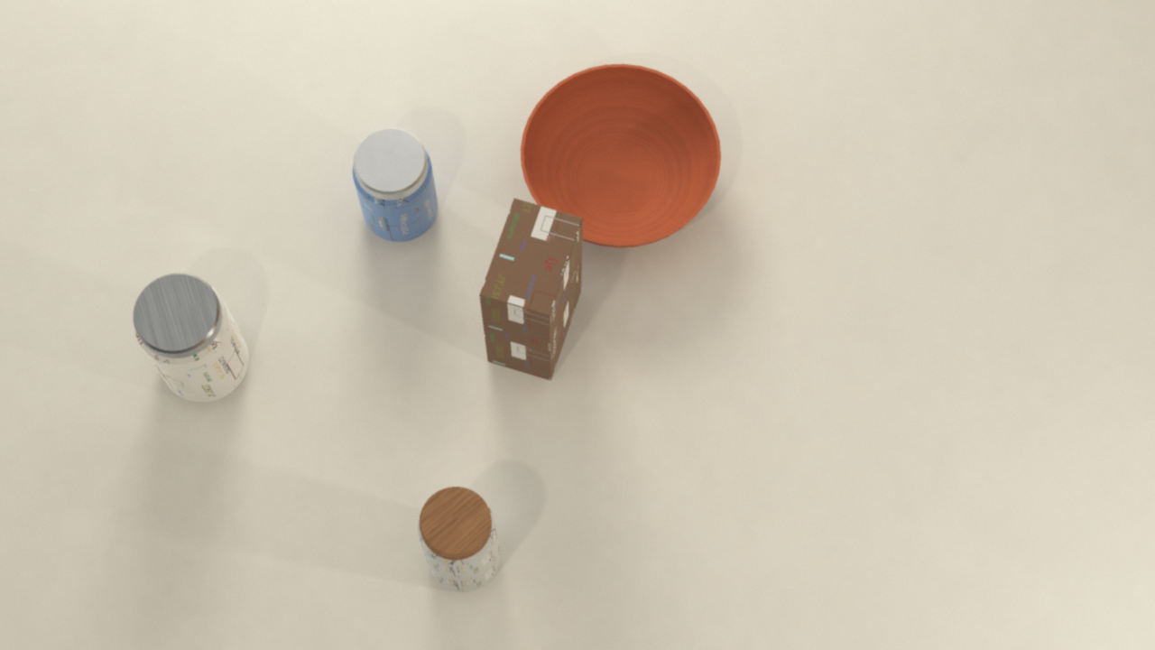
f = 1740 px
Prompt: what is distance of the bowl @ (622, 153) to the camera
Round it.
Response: 1.6 metres

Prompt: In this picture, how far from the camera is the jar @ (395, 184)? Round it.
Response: 1.5 metres

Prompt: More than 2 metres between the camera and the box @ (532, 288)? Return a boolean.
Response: False

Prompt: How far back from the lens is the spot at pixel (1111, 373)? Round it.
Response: 1.5 metres

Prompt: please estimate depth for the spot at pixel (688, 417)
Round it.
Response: 1.5 metres

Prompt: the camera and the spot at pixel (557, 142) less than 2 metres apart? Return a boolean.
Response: True

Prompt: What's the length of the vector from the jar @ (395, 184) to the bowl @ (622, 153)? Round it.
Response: 0.2 metres

